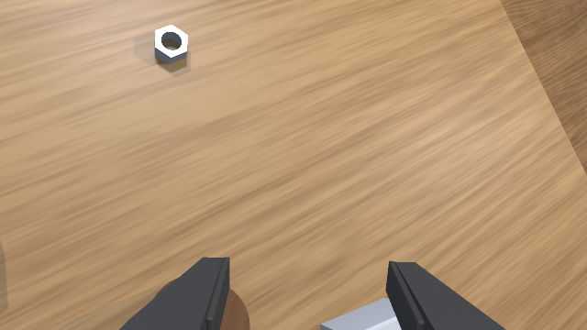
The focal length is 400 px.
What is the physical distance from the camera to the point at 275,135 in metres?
0.230

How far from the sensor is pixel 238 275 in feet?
0.684

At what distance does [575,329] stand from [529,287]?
5.0 cm

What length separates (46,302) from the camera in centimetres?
17.7

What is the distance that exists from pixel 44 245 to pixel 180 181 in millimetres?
66

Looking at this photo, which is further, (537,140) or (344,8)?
(537,140)

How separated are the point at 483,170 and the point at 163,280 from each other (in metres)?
0.220

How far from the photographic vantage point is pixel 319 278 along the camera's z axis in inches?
8.82

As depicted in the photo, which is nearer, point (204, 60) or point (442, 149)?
point (204, 60)

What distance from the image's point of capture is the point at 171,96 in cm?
21.3

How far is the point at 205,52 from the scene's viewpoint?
224mm

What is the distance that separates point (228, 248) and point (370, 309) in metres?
0.084

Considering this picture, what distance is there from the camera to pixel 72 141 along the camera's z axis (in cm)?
19.2

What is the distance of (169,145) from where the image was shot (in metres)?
0.208

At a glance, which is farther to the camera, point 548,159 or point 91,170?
point 548,159

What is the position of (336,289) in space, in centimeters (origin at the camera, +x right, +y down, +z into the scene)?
(2.4, 7.0, 22.6)

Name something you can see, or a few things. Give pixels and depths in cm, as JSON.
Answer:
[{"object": "nut", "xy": [171, 35], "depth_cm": 21.4}]

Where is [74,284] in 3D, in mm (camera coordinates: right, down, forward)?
(-99, 54, 182)
